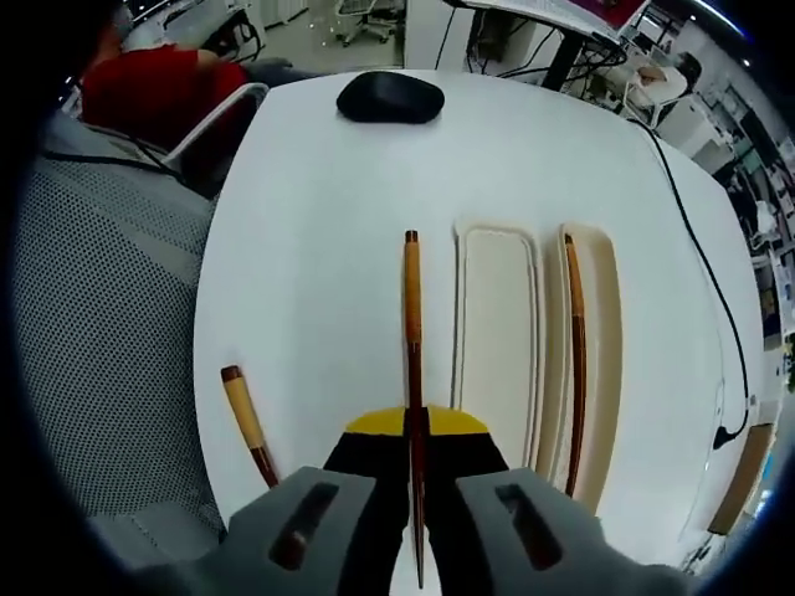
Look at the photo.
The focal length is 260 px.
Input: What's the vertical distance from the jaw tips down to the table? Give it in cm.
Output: 1.7 cm
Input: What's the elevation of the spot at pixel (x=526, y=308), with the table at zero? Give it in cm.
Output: 0.0 cm
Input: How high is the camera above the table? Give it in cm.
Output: 15.5 cm
